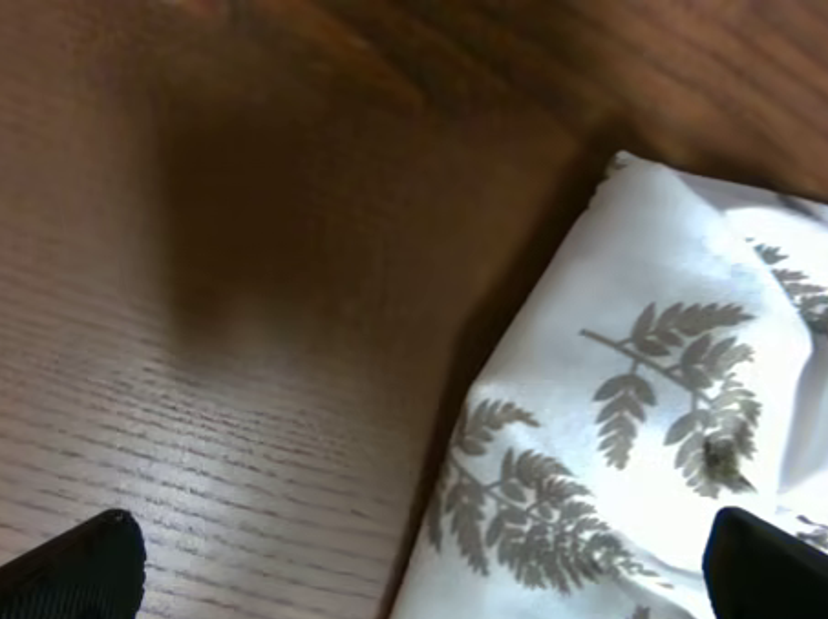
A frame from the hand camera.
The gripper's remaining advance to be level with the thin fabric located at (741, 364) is 5.7 cm.
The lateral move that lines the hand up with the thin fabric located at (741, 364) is 8.2 cm to the right.
